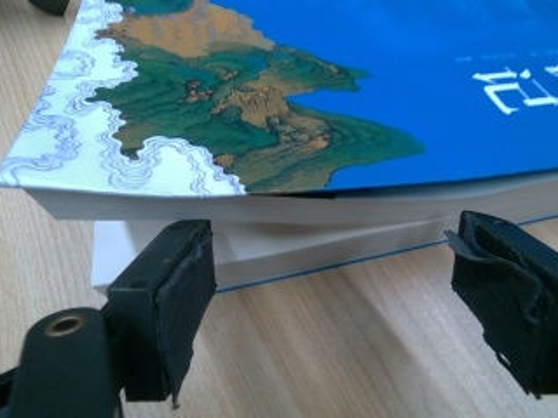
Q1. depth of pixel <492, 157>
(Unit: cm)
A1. Close to 11.6 centimetres.

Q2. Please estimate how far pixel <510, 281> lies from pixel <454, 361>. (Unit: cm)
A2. About 5.5 centimetres apart.

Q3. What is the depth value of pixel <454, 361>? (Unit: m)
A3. It's about 0.116 metres away.

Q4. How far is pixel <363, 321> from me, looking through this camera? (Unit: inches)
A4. About 4.8 inches.

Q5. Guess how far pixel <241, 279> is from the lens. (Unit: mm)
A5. It's 127 millimetres away.

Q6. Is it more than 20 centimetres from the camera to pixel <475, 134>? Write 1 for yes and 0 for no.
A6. 0

